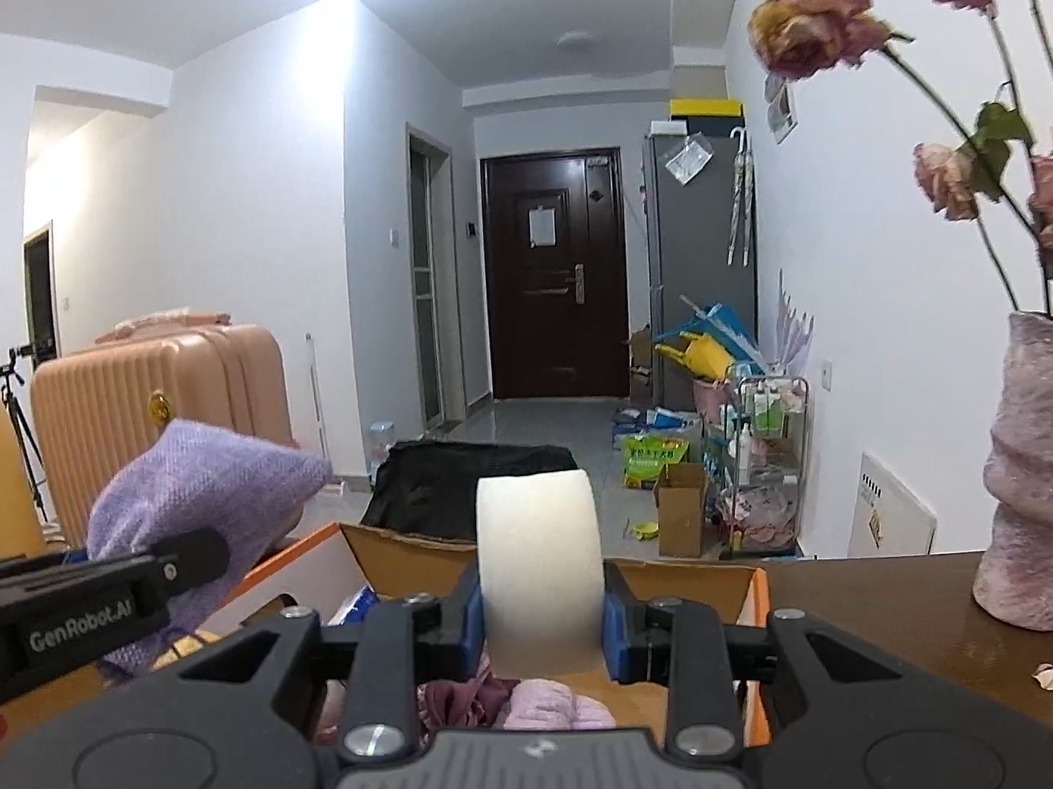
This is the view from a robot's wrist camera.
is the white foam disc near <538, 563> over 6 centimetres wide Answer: no
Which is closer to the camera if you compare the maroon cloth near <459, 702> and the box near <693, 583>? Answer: maroon cloth
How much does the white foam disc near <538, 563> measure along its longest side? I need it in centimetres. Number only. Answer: 4.8
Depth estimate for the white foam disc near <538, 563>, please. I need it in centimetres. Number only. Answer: 12.0
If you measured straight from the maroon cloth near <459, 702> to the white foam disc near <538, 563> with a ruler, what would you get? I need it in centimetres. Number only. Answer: 17.2
